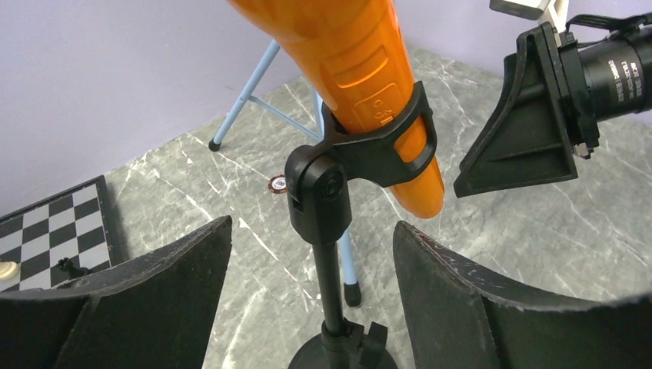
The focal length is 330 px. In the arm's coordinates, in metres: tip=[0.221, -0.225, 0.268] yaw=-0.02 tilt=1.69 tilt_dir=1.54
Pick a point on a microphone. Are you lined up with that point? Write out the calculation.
Microphone: pixel (354, 61)
Where the gripper would land if lowered straight down: (311, 225)
Error right in the image ~ 0.021 m
Error up in the image ~ 0.000 m
Image right, in the arm's axes = (cos(yaw), sin(yaw)) = (cos(-0.02), sin(-0.02)) = (1.000, -0.020)
Image up, in the arm's axes = (-sin(yaw), cos(yaw)) = (0.020, 1.000)
Move = error right * image right + error up * image up = 0.021 * (1.000, -0.020) + 0.000 * (0.020, 1.000) = (0.021, 0.000) m
New position = tip + move = (0.221, -0.225) + (0.021, 0.000) = (0.242, -0.225) m
Distance to move = sqrt(0.021**2 + 0.000**2) = 0.021 m
Lined up (within 0.02 m)? 0.021 >= 0.02, so no
